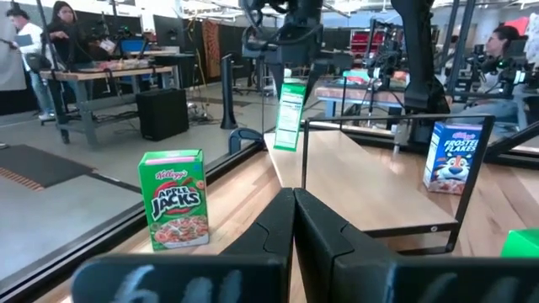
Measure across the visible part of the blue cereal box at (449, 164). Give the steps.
True span ≈ 12.5 cm
Opposite edges: (443, 192), (458, 124)
Span in the image = √((458 − 443)² + (192 − 124)²) = 70 px
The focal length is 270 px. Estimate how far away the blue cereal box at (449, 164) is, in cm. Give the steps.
Depth = focal length × true span / span in the image = 270 × 12.5 / 70 = 48.2 cm
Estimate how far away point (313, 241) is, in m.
0.075
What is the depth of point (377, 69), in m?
1.636
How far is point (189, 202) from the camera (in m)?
0.337
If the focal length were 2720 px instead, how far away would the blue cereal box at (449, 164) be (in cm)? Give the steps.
Depth = focal length × true span / span in the image = 2720 × 12.5 / 70 = 485.7 cm
